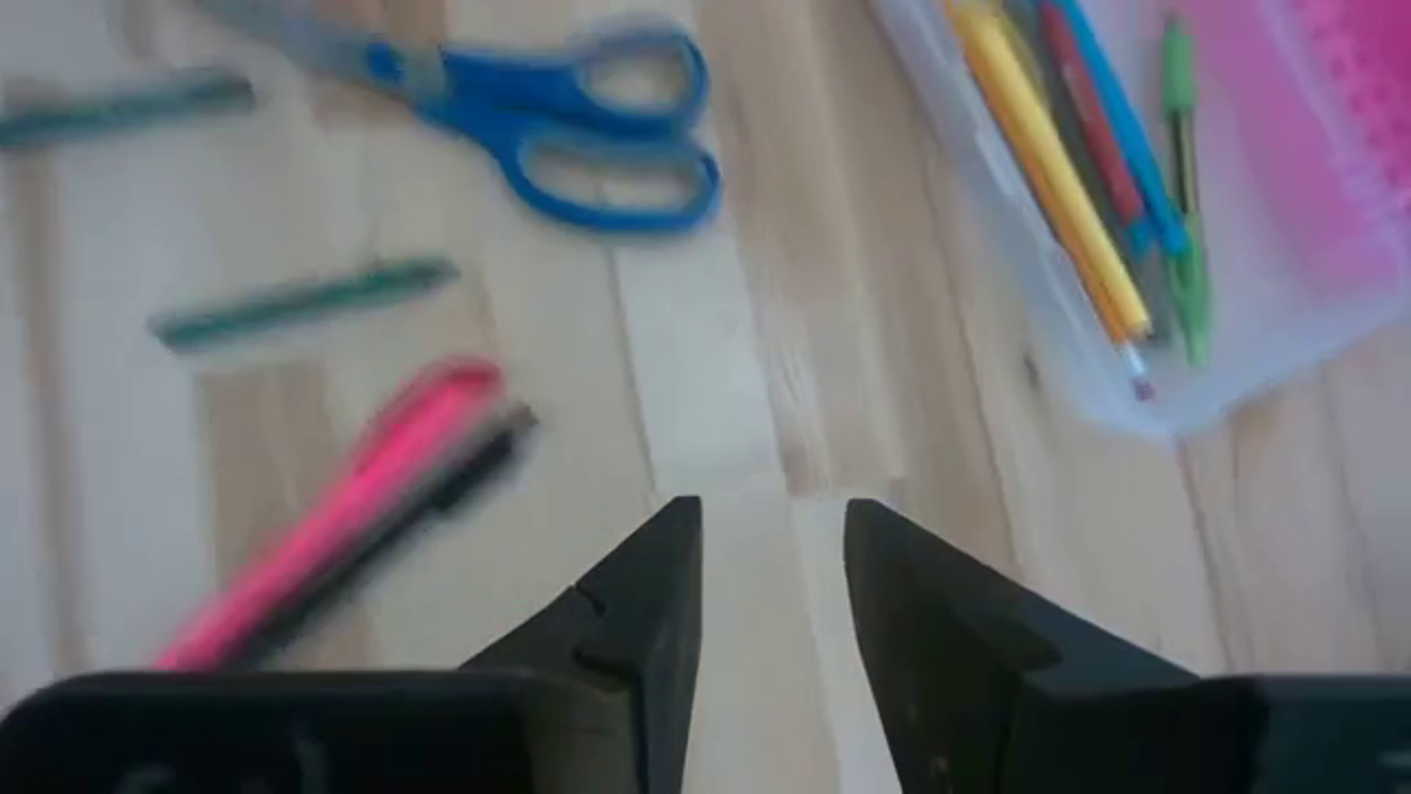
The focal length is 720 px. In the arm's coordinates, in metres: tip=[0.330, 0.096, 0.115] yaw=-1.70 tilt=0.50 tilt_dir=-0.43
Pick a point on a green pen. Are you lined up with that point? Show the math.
Green pen: pixel (1187, 276)
Where the gripper would land: (676, 503)
Error right in the picture ≈ 0.191 m
Error up in the picture ≈ 0.084 m
Picture right, in the arm's axes = (cos(yaw), sin(yaw)) = (cos(-1.70), sin(-1.70)) = (-0.129, -0.992)
Picture up, in the arm's axes = (-sin(yaw), cos(yaw)) = (0.992, -0.129)
Move = error right × picture right + error up × picture up = 0.191 × (-0.129, -0.992) + 0.084 × (0.992, -0.129) = (0.059, -0.200) m
Goal = tip + move = (0.330, 0.096) + (0.059, -0.200) = (0.389, -0.104) m
Distance to move = √(0.059² + (-0.200)²) = 0.209 m
Lined up (within 0.02 m)? 0.209 ≥ 0.02, so no
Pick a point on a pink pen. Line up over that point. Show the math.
Pink pen: pixel (437, 442)
Where the gripper would land: (676, 503)
Error right in the picture ≈ -0.076 m
Error up in the picture ≈ 0.019 m
Picture right, in the arm's axes = (cos(yaw), sin(yaw)) = (cos(-1.70), sin(-1.70)) = (-0.129, -0.992)
Picture up, in the arm's axes = (-sin(yaw), cos(yaw)) = (0.992, -0.129)
Move = error right × picture right + error up × picture up = -0.076 × (-0.129, -0.992) + 0.019 × (0.992, -0.129) = (0.029, 0.073) m
Goal = tip + move = (0.330, 0.096) + (0.029, 0.073) = (0.359, 0.169) m
Distance to move = √(0.029² + 0.073²) = 0.079 m
Lined up already (within 0.02 m)? 0.079 ≥ 0.02, so no
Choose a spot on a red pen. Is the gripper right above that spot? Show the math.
Red pen: pixel (1094, 122)
Where the gripper would land: (676, 503)
Error right in the picture ≈ 0.154 m
Error up in the picture ≈ 0.141 m
Picture right, in the arm's axes = (cos(yaw), sin(yaw)) = (cos(-1.70), sin(-1.70)) = (-0.129, -0.992)
Picture up, in the arm's axes = (-sin(yaw), cos(yaw)) = (0.992, -0.129)
Move = error right × picture right + error up × picture up = 0.154 × (-0.129, -0.992) + 0.141 × (0.992, -0.129) = (0.120, -0.171) m
Goal = tip + move = (0.330, 0.096) + (0.120, -0.171) = (0.450, -0.075) m
Distance to move = √(0.120² + (-0.171)²) = 0.209 m
Lined up (within 0.02 m)? 0.209 ≥ 0.02, so no
